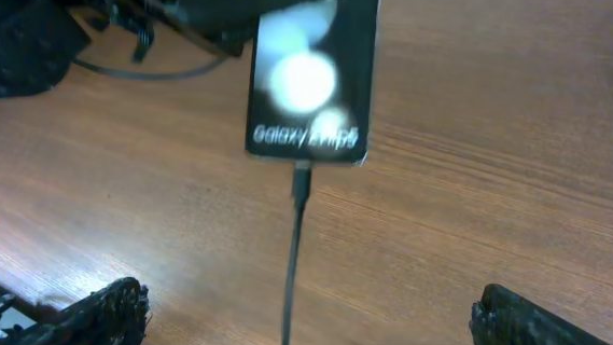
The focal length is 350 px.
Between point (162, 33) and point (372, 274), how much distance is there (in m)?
0.527

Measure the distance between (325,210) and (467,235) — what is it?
15.0 cm

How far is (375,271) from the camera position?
1.184 ft

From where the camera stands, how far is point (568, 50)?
1.318 feet

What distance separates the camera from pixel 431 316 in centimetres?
33.1

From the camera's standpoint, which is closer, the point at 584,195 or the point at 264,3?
the point at 264,3

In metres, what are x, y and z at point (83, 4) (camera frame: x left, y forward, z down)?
(0.147, 0.231, -0.111)

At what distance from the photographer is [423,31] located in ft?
1.527

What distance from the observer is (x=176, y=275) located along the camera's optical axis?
41.7cm

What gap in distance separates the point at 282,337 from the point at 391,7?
45.5cm

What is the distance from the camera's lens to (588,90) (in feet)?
1.235

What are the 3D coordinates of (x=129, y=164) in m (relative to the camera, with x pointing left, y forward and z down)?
(0.252, 0.504, -0.012)

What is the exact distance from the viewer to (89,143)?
1.778 feet

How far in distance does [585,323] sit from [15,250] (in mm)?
681

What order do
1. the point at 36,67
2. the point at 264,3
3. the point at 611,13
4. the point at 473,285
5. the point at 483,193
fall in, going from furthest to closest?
the point at 611,13 → the point at 483,193 → the point at 473,285 → the point at 36,67 → the point at 264,3

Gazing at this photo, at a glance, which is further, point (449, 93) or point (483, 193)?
point (449, 93)

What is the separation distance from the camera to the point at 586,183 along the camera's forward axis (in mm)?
340
